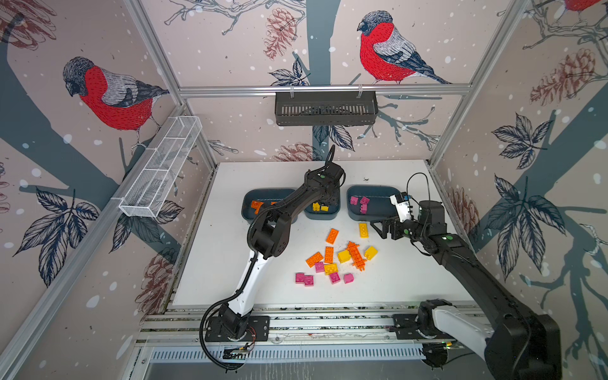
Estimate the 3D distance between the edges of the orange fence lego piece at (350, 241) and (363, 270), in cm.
11.7
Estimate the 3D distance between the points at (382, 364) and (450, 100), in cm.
104.7
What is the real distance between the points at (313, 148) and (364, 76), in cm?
43.7
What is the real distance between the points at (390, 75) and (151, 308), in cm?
125.8
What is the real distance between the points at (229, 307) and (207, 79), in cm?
85.7
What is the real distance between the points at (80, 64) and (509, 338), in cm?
109.8
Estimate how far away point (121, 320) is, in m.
0.69
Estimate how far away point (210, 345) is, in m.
0.72
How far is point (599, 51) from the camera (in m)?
0.53
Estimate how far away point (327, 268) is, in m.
0.87
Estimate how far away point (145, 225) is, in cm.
79.1
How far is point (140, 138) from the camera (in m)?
0.79
